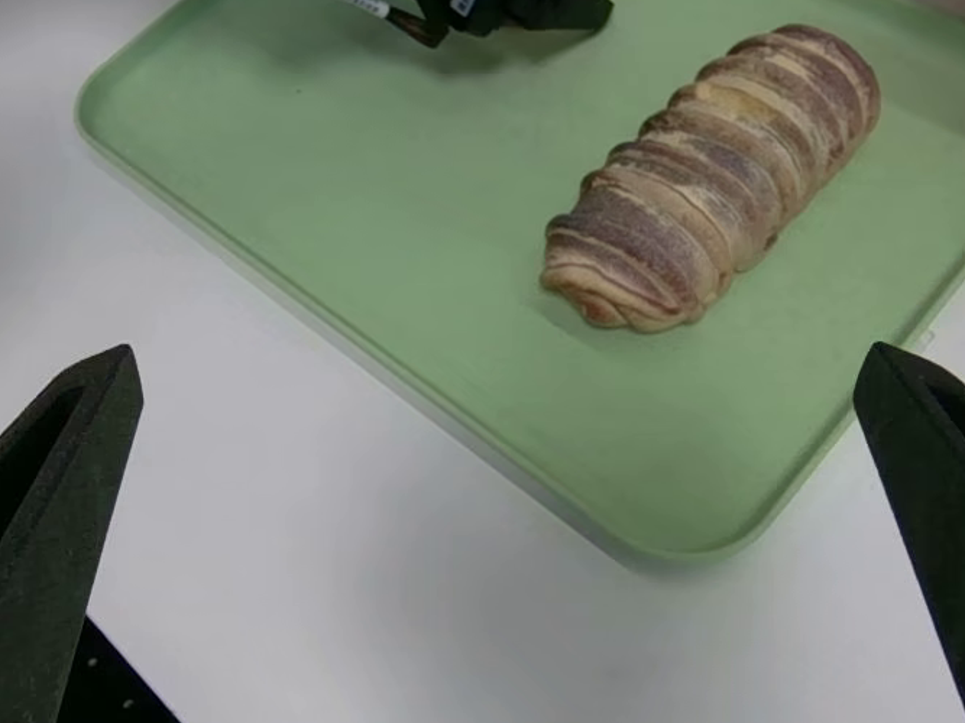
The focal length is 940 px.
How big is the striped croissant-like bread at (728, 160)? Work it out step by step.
Actual span ≈ 14.7 cm
Opposite edges: (583, 314), (842, 41)
Apparent span = sqrt((842 - 583)^2 + (314 - 41)^2) = 376 px
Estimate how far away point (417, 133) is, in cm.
42.5
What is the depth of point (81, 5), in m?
0.514
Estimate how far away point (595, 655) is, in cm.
31.2
